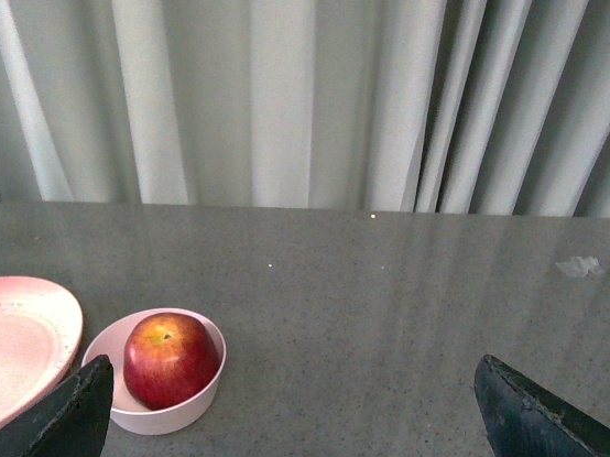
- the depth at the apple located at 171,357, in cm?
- Looks like 34.0 cm.
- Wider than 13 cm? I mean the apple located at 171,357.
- no
